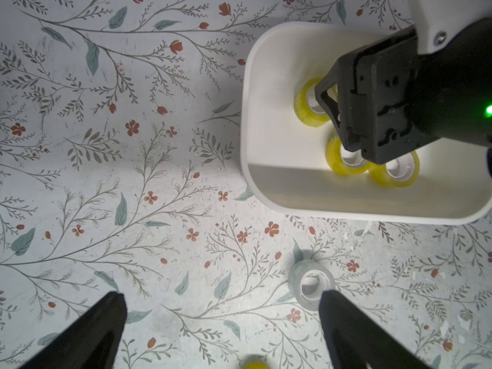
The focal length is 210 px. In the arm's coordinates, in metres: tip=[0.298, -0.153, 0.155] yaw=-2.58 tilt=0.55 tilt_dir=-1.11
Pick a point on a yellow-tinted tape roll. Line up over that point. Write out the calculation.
Yellow-tinted tape roll: pixel (381, 176)
Going straight down, the gripper lands at: (212, 241)
Error right in the image ≈ 0.194 m
Error up in the image ≈ 0.069 m
Image right, in the arm's axes = (cos(yaw), sin(yaw)) = (cos(-2.58), sin(-2.58)) = (-0.846, -0.533)
Image up, in the arm's axes = (-sin(yaw), cos(yaw)) = (0.533, -0.846)
Move = error right × image right + error up × image up = 0.194 × (-0.846, -0.533) + 0.069 × (0.533, -0.846) = (-0.127, -0.162) m
New position = tip + move = (0.298, -0.153) + (-0.127, -0.162) = (0.171, -0.315) m
Distance to move = √((-0.127)² + (-0.162)²) = 0.206 m
Lined up already (within 0.02 m)? 0.206 ≥ 0.02, so no
